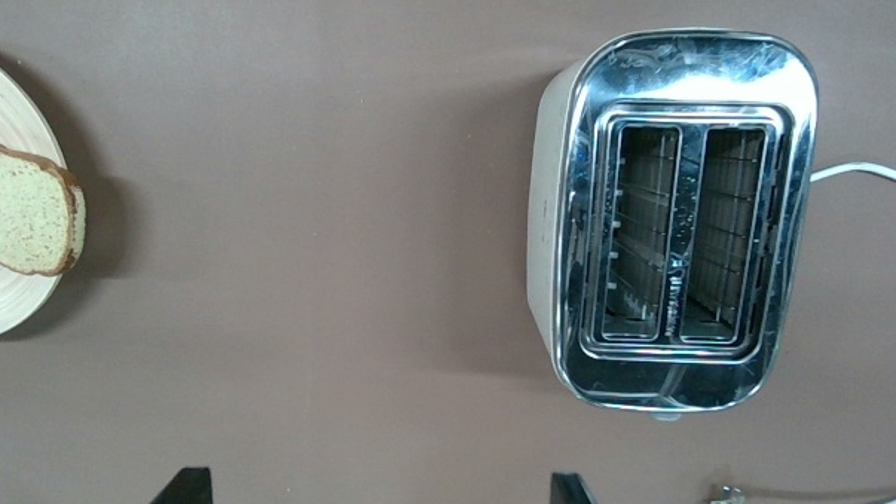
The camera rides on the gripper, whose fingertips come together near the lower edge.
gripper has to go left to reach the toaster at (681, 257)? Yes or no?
no
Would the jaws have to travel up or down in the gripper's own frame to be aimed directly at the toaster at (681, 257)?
up
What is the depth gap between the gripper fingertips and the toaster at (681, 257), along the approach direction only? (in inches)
8.5 inches
